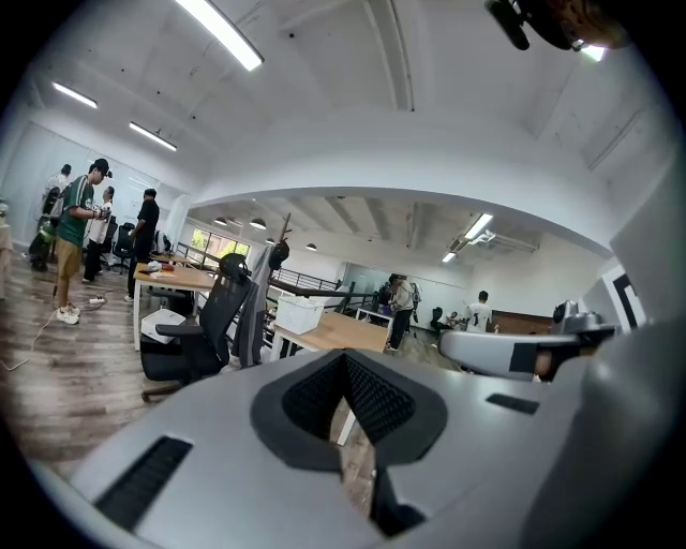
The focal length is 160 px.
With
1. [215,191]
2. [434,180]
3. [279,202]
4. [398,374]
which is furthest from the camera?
[279,202]

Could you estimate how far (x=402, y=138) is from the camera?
134.1 centimetres

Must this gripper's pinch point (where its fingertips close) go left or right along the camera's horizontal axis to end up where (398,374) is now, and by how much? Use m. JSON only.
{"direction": "right", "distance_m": 0.023}

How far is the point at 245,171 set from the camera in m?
2.372

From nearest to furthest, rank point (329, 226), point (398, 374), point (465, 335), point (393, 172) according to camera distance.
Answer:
point (398, 374), point (465, 335), point (393, 172), point (329, 226)

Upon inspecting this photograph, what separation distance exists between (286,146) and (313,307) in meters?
2.425

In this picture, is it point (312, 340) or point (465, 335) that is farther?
point (312, 340)

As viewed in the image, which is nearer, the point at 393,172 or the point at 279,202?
the point at 393,172

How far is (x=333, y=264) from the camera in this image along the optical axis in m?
6.571

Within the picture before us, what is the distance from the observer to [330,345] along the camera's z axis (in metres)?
1.007

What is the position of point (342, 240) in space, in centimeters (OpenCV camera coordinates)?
(10.4, -123.1, 659.3)

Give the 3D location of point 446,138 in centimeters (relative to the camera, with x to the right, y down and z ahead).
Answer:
(105.2, -130.1, 115.1)

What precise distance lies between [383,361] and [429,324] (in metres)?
6.063

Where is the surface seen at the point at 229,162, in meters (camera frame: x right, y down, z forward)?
(-2.439, -2.398, 2.763)

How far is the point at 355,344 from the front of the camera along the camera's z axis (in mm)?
1116

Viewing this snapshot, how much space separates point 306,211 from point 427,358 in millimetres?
5836

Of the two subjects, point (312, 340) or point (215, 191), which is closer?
point (312, 340)

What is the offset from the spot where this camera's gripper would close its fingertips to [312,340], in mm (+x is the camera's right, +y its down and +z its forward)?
(-191, 414, 903)

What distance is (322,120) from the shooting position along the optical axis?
1.846 meters

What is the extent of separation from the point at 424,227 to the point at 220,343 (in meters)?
5.217

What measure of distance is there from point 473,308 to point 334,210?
4716 mm

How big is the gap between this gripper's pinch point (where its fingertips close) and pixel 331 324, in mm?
1453

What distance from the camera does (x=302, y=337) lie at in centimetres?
102.5

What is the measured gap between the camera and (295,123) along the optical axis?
2060 millimetres

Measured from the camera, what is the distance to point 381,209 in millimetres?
4454

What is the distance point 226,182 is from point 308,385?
3852mm

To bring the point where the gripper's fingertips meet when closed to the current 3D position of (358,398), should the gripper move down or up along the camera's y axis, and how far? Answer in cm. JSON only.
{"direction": "down", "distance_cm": 2.7}
